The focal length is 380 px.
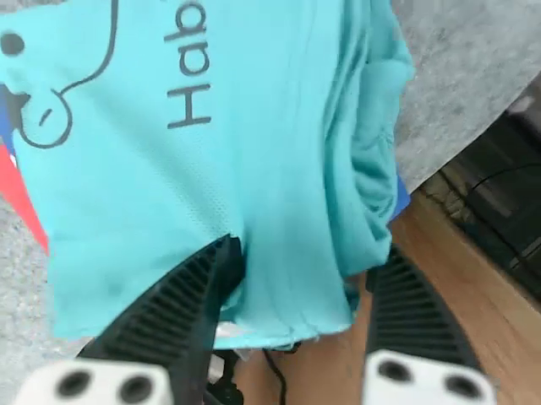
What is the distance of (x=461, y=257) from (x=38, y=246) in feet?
0.977

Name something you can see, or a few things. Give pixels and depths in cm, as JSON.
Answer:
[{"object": "teal shirt", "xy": [212, 126], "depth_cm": 15.1}]

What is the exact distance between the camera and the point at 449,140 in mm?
224

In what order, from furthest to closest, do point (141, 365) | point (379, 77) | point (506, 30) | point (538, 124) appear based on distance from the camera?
1. point (538, 124)
2. point (506, 30)
3. point (379, 77)
4. point (141, 365)

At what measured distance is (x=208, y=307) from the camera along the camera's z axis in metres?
0.104

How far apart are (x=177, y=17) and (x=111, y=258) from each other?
102 mm

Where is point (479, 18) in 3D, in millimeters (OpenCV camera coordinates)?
(109, -90, 195)

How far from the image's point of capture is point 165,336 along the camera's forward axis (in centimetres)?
8.9

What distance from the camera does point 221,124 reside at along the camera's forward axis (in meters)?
0.149

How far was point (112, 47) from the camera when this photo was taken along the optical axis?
0.527 feet

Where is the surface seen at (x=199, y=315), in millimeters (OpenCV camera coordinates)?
(-17, 30, 98)

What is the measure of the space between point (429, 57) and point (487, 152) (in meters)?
0.913

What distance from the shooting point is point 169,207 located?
0.507 feet

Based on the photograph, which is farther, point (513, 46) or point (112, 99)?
point (513, 46)

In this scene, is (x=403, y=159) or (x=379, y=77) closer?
(x=379, y=77)

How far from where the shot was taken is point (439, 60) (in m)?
0.204

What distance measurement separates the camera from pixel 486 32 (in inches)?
7.79
